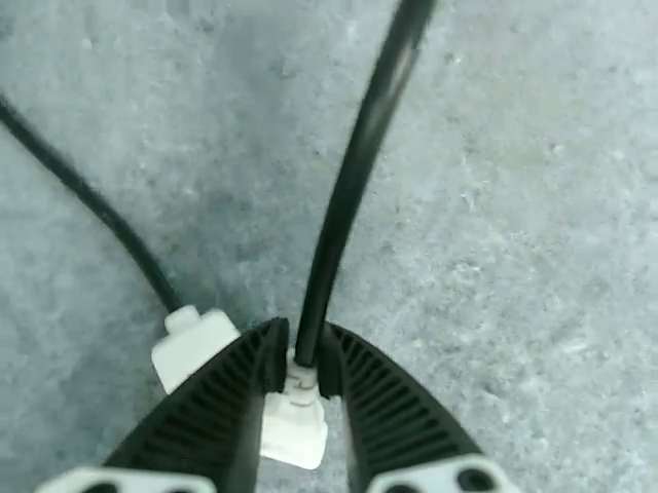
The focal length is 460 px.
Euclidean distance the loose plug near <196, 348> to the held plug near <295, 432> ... 0.040 m
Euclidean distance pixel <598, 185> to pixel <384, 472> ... 0.204 m
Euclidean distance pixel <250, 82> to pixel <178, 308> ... 0.104 m
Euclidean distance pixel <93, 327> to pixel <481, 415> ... 0.152 m
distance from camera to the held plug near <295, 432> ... 0.129 m
